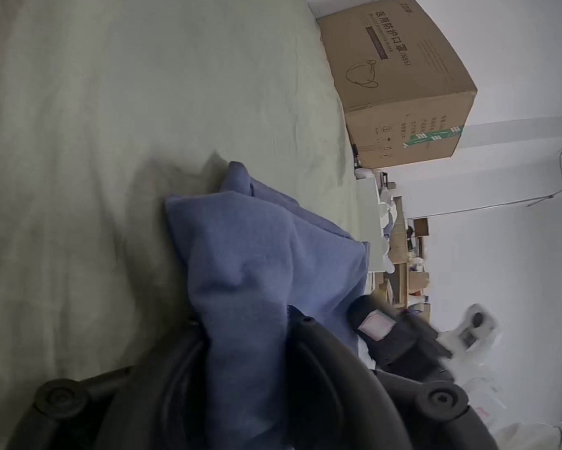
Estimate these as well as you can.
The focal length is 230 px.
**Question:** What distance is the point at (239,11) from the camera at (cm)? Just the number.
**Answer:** 15.0

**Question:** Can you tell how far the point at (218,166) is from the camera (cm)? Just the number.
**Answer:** 11.4

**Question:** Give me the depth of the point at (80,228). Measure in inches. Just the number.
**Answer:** 2.0

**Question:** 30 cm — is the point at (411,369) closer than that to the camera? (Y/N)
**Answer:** Y

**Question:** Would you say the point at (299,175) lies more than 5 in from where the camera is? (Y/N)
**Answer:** Y

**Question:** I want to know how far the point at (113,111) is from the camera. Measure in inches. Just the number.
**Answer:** 2.4

